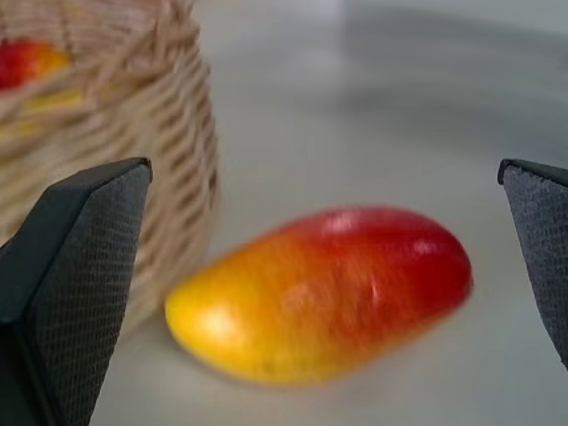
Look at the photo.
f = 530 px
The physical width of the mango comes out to 5.3 centimetres.
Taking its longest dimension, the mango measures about 10.1 centimetres.
